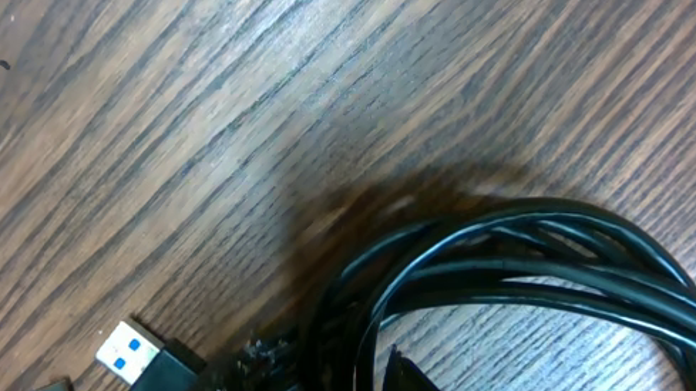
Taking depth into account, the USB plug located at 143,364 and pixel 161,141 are 5.6 centimeters apart.
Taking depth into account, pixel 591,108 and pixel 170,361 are 11.6 centimeters apart.
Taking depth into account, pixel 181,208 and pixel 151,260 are 1.6 centimeters apart.
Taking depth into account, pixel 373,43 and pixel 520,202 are 4.8 centimeters apart.
